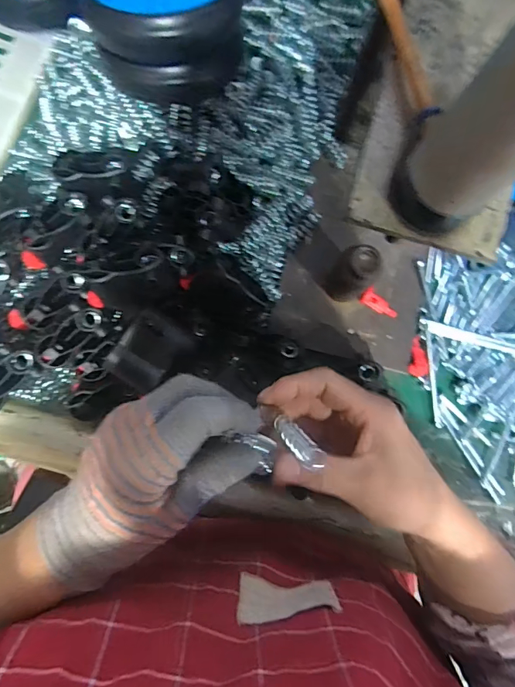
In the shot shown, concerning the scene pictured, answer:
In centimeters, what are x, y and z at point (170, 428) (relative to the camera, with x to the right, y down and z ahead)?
(-4.3, 4.2, 21.6)

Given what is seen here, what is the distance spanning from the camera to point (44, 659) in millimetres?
212

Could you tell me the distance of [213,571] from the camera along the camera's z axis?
28.7 centimetres

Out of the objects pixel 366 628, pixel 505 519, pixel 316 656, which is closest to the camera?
pixel 316 656

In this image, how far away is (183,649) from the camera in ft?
0.753

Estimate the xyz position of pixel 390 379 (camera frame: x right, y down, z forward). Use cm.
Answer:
(13.2, 3.6, 43.6)

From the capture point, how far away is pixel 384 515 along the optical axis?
0.870 feet

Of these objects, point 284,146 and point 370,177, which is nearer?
point 370,177

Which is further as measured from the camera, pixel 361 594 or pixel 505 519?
pixel 505 519

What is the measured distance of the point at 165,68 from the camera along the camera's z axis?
37.6cm

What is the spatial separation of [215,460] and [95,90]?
378 mm

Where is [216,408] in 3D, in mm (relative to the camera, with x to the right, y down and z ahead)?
(-21, 33, 223)

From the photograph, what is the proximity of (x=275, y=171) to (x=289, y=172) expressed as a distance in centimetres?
1.4

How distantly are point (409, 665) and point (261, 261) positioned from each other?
0.331 m

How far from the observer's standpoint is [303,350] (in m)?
0.390

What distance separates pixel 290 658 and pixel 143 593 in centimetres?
9.2

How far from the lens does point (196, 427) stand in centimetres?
21.6

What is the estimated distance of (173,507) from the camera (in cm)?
23.1

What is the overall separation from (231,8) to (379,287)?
273 mm

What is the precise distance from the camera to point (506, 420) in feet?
1.396

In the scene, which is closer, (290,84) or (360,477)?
(360,477)

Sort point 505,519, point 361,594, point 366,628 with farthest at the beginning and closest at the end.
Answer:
point 505,519 > point 361,594 > point 366,628

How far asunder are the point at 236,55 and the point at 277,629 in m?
0.444
